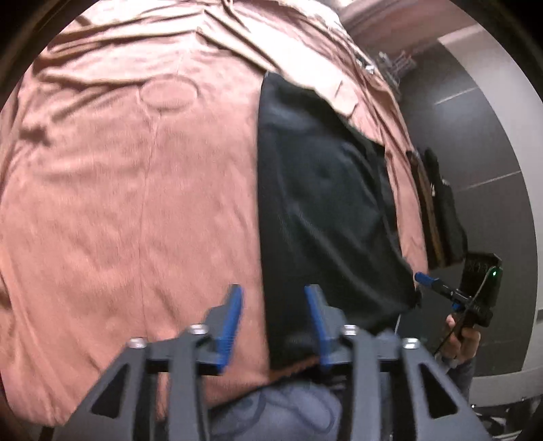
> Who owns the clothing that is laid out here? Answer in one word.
Unknown
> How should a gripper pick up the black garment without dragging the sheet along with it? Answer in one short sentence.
Pinch only the black fabric near an edge and lift it slowly straight up.
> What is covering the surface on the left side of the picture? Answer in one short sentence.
It is a wrinkled pink sheet or cover.
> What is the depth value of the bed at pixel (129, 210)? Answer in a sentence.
The photo places the bed at pixel (129, 210) at a depth of 0.111 m.
